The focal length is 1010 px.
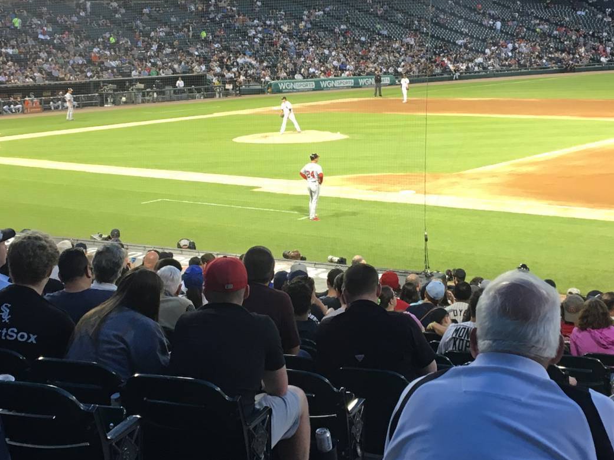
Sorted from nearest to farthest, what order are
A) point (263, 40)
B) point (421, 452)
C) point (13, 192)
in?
point (421, 452)
point (13, 192)
point (263, 40)

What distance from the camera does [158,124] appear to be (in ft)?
143

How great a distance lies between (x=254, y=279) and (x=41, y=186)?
20.3m

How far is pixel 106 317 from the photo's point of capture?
20.8 feet

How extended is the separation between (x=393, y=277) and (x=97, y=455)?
8.84 metres

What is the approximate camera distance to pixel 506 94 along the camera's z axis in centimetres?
5568

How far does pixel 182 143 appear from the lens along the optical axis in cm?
3660

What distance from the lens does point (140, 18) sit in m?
66.1

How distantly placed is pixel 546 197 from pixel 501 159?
255 inches

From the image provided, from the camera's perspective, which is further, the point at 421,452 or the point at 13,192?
the point at 13,192

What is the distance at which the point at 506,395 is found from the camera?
351cm

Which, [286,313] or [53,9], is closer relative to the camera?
[286,313]

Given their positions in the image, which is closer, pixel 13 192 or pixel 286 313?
pixel 286 313

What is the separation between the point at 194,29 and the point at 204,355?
6258cm

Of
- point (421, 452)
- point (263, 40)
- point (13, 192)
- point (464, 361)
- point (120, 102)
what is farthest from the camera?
point (263, 40)

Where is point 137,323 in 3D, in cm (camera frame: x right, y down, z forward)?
(-105, 58, 628)

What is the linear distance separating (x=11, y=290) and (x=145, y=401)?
1915 mm

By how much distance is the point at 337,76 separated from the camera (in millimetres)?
66761

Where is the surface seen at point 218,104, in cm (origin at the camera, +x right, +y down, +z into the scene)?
(-488, -694, 5513)

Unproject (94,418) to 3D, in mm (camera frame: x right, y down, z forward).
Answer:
(-971, 860, 4649)

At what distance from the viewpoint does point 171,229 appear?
2183 cm

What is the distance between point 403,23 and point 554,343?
4981 centimetres

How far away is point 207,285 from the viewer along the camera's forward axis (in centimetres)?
601
